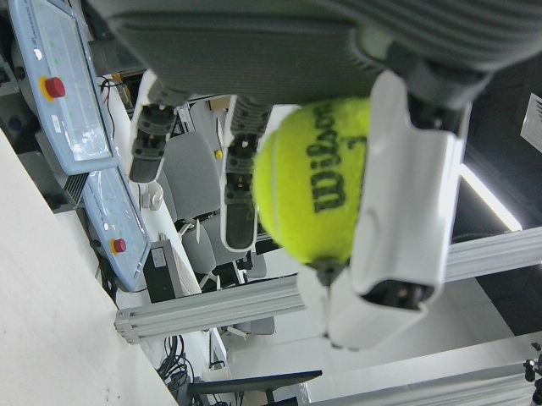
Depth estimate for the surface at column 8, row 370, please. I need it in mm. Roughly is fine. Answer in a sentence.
That's 396 millimeters.
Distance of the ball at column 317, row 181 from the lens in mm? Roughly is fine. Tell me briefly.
Maybe 106 millimeters.
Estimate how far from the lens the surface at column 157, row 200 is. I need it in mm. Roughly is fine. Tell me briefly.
Around 1233 millimeters.
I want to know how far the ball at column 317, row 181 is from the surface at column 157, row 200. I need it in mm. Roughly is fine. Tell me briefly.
approx 1186 millimeters
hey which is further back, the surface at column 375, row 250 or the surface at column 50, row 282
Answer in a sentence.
The surface at column 50, row 282 lies farther out.
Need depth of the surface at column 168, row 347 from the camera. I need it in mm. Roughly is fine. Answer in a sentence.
The depth is 1000 millimeters.
